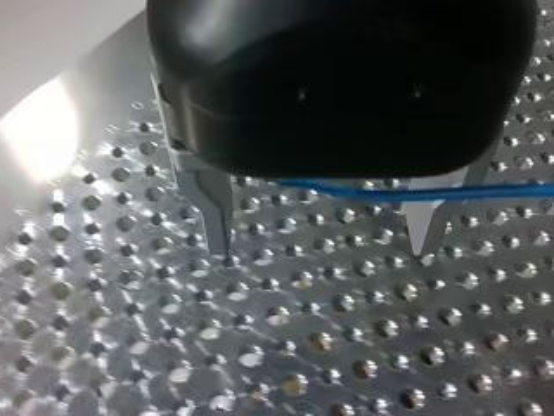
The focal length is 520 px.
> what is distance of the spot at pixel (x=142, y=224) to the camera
24.0 cm
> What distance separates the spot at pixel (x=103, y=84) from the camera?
28.9 cm
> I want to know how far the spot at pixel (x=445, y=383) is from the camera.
20.5 cm
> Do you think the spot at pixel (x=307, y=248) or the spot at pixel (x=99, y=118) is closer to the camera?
the spot at pixel (x=307, y=248)
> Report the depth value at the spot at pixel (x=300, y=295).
22.4 cm
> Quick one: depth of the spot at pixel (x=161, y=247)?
23.4 cm
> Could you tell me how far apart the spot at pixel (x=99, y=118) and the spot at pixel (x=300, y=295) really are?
14.1 cm
